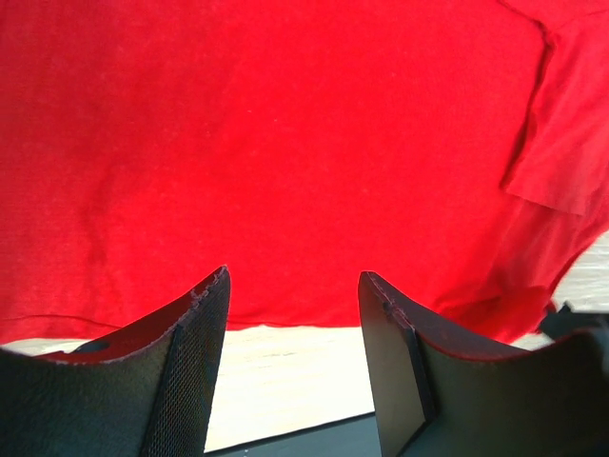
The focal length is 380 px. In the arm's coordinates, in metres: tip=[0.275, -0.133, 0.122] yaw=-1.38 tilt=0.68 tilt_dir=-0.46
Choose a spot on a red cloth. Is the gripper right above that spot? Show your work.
Red cloth: pixel (305, 145)
Going straight down, the gripper lands at: (224, 206)
Offset right in the picture: about 0.057 m
Offset up in the picture: about 0.037 m
Picture right, in the arm's axes = (cos(yaw), sin(yaw)) = (cos(-1.38), sin(-1.38)) = (0.190, -0.982)
Picture up, in the arm's axes = (-sin(yaw), cos(yaw)) = (0.982, 0.190)
Move = offset right * picture right + offset up * picture up = 0.057 * (0.190, -0.982) + 0.037 * (0.982, 0.190) = (0.047, -0.049) m
New position = tip + move = (0.275, -0.133) + (0.047, -0.049) = (0.322, -0.182) m
Length of the move = sqrt(0.047^2 + (-0.049)^2) = 0.068 m
Lined up (within 0.02 m)? 0.068 >= 0.02, so no
